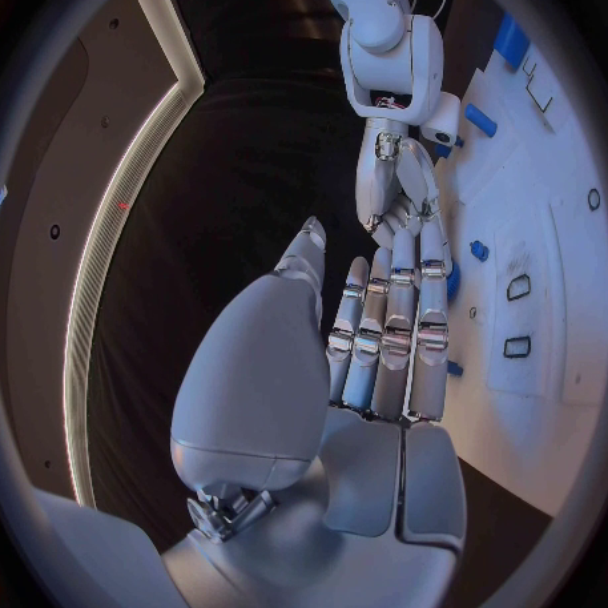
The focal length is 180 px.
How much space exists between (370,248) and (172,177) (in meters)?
1.210

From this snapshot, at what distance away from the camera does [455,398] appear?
136mm

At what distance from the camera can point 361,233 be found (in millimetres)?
666

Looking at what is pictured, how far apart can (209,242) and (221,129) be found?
2.152 feet

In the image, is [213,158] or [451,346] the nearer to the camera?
[451,346]

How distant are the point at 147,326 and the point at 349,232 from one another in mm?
1066

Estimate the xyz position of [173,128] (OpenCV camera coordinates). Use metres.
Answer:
(-1.051, -1.125, 0.951)

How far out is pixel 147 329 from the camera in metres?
0.745

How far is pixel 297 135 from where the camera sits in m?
0.762

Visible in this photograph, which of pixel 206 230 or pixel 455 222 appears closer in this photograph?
pixel 455 222

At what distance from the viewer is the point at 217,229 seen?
0.745 metres

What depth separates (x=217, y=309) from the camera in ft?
2.282

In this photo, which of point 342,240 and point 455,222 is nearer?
point 455,222

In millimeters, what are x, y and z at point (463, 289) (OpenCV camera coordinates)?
(188, -13, 163)

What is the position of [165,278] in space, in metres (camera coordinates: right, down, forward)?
(-0.707, -0.101, 0.762)

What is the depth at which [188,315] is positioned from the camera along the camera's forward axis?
71.6cm

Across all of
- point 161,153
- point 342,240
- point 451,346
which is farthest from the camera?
point 161,153

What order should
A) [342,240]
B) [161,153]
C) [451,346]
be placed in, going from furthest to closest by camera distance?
[161,153], [342,240], [451,346]

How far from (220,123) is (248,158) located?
0.442m

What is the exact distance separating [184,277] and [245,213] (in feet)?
1.242

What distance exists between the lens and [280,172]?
0.740m

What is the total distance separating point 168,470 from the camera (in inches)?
24.14

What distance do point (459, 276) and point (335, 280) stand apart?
0.486m
